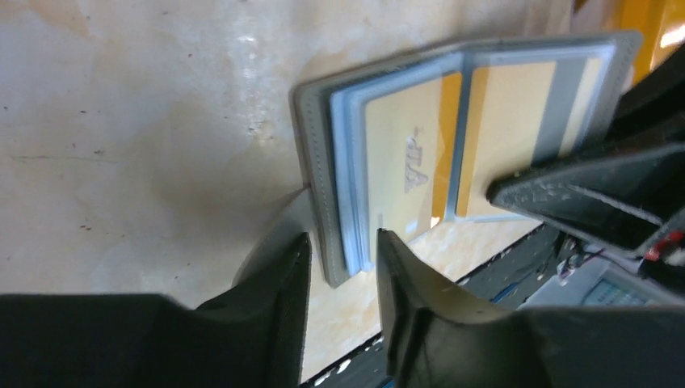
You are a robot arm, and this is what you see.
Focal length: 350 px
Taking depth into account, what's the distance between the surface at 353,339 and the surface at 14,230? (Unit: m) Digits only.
0.180
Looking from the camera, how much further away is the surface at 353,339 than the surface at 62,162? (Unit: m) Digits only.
0.132
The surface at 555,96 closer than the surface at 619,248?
yes
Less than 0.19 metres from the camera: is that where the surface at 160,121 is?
yes
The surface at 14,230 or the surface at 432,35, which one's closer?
surface at 14,230
